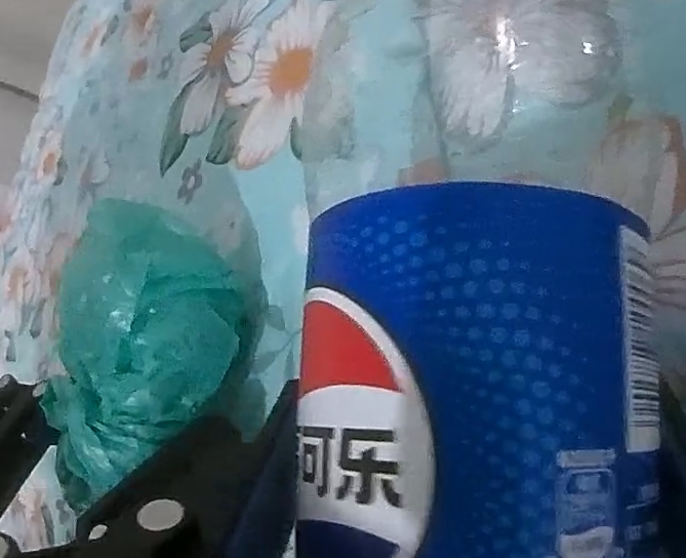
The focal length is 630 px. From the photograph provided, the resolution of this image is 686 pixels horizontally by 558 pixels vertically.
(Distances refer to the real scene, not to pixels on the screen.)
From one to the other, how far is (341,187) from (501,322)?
35 mm

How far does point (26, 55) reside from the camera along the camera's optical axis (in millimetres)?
1328

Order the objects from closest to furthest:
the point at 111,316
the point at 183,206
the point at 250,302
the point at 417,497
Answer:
the point at 417,497, the point at 111,316, the point at 250,302, the point at 183,206

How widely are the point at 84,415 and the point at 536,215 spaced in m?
0.15

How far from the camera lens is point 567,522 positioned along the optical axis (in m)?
0.07

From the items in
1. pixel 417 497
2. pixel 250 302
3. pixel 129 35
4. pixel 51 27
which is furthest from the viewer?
pixel 51 27

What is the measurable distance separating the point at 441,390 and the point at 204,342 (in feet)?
0.34

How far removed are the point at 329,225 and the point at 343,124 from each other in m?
0.02

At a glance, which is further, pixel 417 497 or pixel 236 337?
pixel 236 337

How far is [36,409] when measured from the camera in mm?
197

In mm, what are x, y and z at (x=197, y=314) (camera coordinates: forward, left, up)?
(171, 40, -10)

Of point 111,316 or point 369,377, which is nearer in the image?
point 369,377

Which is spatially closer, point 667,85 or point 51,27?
point 667,85

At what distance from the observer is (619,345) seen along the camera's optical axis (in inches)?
3.22

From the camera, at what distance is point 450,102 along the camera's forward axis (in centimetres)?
9.2

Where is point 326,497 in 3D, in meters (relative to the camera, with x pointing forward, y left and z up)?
(0.088, 0.003, -0.032)

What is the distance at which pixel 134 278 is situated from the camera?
16.8 cm

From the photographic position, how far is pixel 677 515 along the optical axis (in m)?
0.08

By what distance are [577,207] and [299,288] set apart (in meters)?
0.10

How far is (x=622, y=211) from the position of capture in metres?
0.09

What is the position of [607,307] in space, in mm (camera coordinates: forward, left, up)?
(82, -36, -4)

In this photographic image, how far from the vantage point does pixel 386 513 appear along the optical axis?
81 millimetres

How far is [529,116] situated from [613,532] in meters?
0.06
